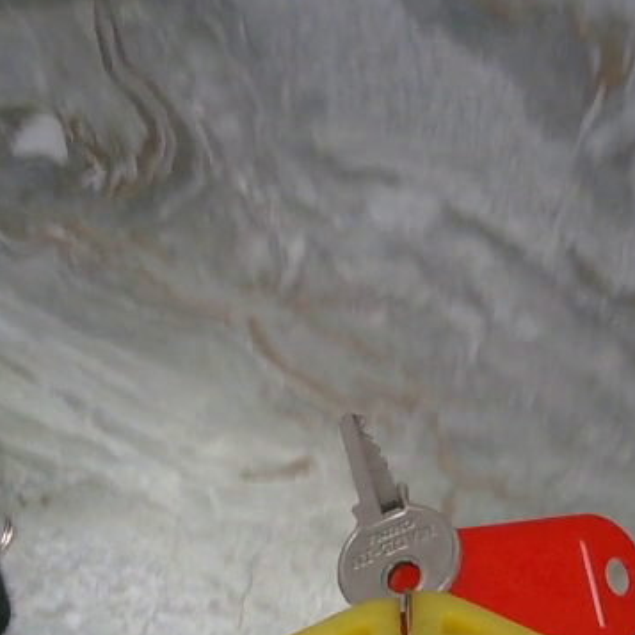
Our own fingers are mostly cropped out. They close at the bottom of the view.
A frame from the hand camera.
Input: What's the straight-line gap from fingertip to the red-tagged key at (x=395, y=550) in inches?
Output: approx 0.4 inches
